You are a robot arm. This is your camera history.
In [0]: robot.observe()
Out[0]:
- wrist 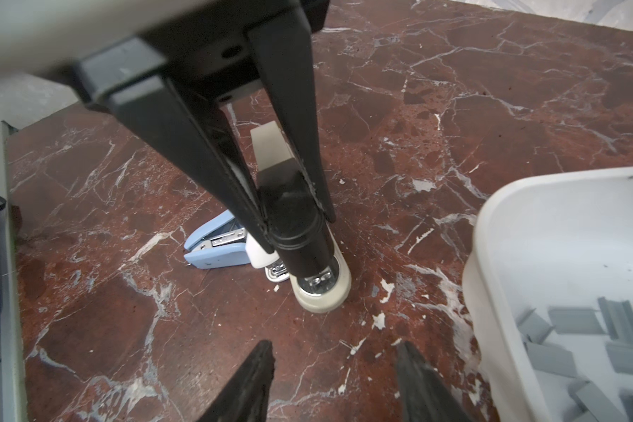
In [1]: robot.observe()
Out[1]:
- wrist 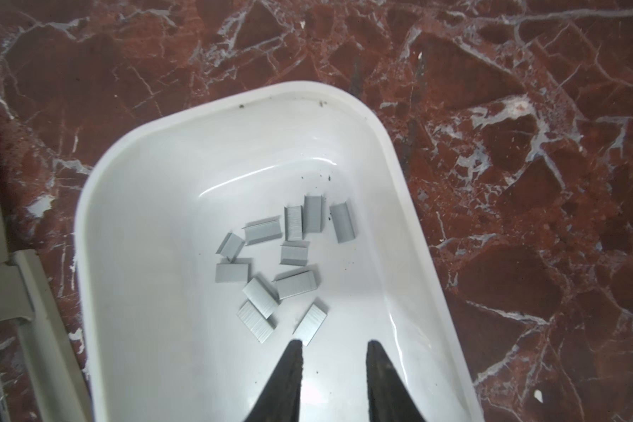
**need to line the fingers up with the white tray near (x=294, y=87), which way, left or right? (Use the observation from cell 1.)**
left

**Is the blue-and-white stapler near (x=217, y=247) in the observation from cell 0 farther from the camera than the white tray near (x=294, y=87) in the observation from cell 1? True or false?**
true

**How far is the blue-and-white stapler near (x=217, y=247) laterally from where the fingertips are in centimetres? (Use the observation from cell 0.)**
left: 8.9

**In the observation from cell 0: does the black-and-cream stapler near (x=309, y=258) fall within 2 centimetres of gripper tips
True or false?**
false

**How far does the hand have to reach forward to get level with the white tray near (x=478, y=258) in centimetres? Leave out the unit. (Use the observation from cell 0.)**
3.5

